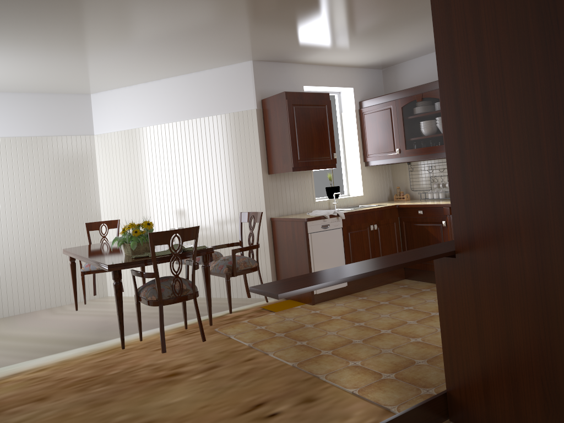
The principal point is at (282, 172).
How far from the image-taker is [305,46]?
4.68 metres

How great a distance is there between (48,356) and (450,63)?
3.58m

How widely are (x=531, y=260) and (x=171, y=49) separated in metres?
3.47

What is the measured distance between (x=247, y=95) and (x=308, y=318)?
2320 mm

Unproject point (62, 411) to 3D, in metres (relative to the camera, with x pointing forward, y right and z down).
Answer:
(2.76, -1.24, 1.36)

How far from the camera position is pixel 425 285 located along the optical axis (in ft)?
16.1

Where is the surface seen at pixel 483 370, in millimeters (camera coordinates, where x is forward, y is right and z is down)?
(2085, 862, 847)

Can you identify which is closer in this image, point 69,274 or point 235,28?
point 235,28

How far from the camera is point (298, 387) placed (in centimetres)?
279

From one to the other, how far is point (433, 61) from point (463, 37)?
3.55 metres

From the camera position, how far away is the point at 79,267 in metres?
5.70

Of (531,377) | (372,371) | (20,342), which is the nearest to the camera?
(531,377)

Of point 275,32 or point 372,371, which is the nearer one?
point 372,371

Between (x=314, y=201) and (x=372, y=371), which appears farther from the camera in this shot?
(x=314, y=201)

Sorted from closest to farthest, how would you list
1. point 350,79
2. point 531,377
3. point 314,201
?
point 531,377
point 314,201
point 350,79

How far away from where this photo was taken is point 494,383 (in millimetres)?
2044

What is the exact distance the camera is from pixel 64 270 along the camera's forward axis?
561 cm

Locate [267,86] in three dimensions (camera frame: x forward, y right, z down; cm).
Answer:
(511, -15, -91)

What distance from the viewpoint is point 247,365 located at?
319 centimetres

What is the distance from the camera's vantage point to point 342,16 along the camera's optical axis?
391cm

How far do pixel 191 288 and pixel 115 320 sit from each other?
76.1 inches

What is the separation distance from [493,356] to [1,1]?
3335mm

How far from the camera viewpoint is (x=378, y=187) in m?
5.89
